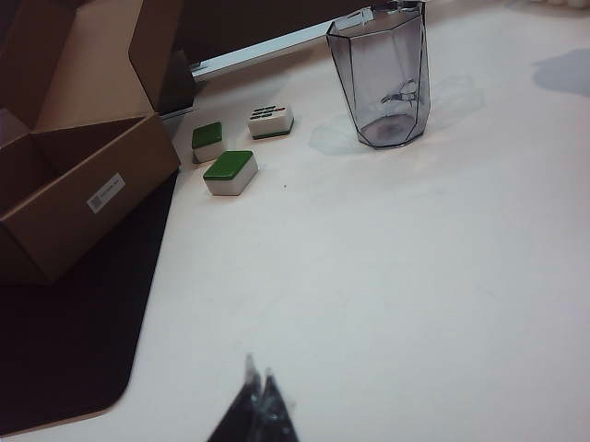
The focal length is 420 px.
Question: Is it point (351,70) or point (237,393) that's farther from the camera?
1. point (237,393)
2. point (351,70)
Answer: 2

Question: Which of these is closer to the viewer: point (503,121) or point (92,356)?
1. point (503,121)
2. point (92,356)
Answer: 2

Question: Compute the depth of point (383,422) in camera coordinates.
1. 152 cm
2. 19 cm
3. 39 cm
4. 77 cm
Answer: 2

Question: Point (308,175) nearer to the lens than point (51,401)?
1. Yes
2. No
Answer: 2

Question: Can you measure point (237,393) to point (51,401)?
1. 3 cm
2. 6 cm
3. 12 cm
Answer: 3

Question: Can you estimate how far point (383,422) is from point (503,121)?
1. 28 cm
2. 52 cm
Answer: 1

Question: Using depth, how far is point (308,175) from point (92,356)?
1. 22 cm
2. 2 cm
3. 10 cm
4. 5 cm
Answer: 1

